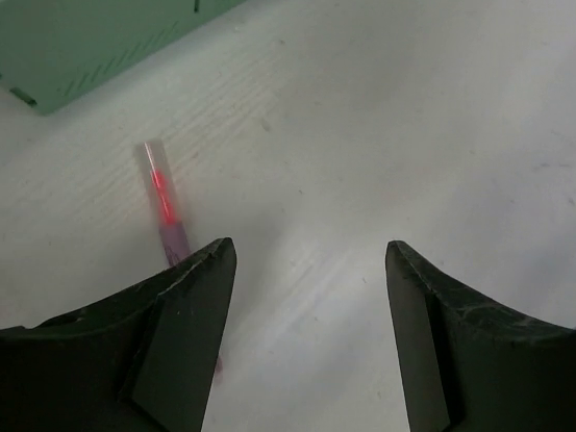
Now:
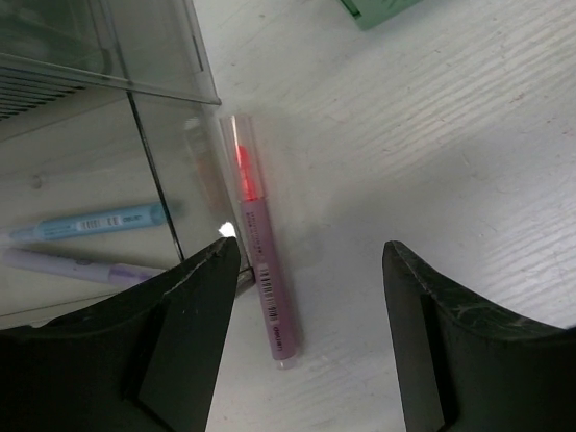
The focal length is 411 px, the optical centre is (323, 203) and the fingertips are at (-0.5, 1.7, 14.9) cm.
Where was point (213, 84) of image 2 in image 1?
out of view
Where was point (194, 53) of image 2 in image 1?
out of view
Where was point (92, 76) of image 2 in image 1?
out of view
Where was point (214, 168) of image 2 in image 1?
out of view
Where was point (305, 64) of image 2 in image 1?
out of view
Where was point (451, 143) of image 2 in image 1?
[152, 199]
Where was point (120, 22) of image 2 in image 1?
out of view
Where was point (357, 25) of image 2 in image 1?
[35, 111]
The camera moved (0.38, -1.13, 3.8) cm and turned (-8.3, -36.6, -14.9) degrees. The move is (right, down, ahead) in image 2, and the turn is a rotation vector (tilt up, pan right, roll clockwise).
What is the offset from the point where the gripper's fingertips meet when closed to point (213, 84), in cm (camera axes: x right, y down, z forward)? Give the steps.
Same point in image 1: out of view, so can't triangulate
Depth: about 19.4 cm
Right of the camera = (x - centre x) * depth / focal length = (213 - 323) * 19.4 / 411 = -5.2 cm
Down from the camera = (y - centre y) * depth / focal length = (84 - 203) * 19.4 / 411 = -5.6 cm
From the fingertips = (right, down, depth) - fingertips = (-5.2, -5.6, 19.4) - (-0.5, 1.7, 14.9) = (-4.7, -7.3, 4.5) cm
Between the fingers? no
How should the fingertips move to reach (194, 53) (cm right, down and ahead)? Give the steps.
Same point in image 1: out of view, so can't triangulate
Depth: about 18.7 cm
Right of the camera = (x - centre x) * depth / focal length = (194 - 323) * 18.7 / 411 = -5.9 cm
Down from the camera = (y - centre y) * depth / focal length = (53 - 203) * 18.7 / 411 = -6.8 cm
From the fingertips = (right, down, depth) - fingertips = (-5.9, -6.8, 18.7) - (-0.5, 1.7, 14.9) = (-5.4, -8.5, 3.8) cm
Between the fingers? no
